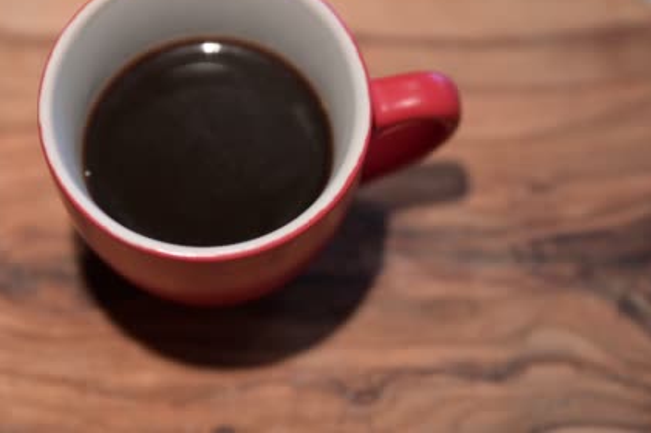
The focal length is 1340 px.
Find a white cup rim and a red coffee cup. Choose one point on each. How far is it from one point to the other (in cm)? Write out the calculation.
White cup rim: pixel (206, 251), depth ≈ 32.5 cm
Red coffee cup: pixel (277, 28), depth ≈ 37.3 cm
Gap in the image plane ≈ 6.1 cm
Depth gap = 37.3 - 32.5 = 4.8 cm
Distance = √(gap in the image plane² + depth gap²) = √(6.1² + 4.8²) = 7.8 cm
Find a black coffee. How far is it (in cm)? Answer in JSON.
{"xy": [207, 144], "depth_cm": 37.2}
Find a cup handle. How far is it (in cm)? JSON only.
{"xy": [409, 119], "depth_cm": 34.9}
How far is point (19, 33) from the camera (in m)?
0.42
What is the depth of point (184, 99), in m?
0.38
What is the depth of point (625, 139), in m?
0.42
